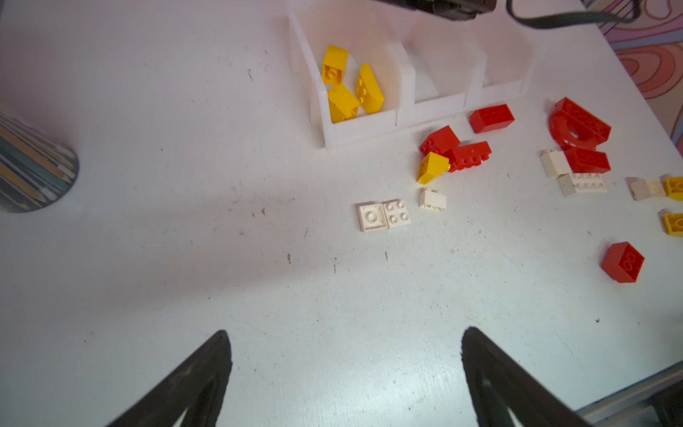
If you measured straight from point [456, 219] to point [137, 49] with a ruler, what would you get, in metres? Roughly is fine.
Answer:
About 0.51 m.
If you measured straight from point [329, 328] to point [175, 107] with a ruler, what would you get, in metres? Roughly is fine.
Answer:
About 0.33 m.
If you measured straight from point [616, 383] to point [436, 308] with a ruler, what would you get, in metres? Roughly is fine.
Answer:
About 0.26 m.
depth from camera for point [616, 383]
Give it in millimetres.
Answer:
About 313 mm.
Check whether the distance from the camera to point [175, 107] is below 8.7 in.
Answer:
Nope.
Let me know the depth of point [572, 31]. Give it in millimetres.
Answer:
About 547 mm.
